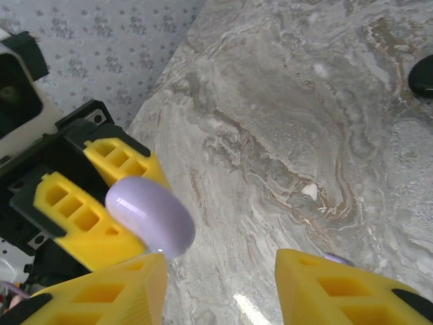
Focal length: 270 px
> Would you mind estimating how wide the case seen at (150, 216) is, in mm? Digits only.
26
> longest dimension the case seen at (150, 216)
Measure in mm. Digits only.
46
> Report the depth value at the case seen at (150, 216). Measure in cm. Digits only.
11.6
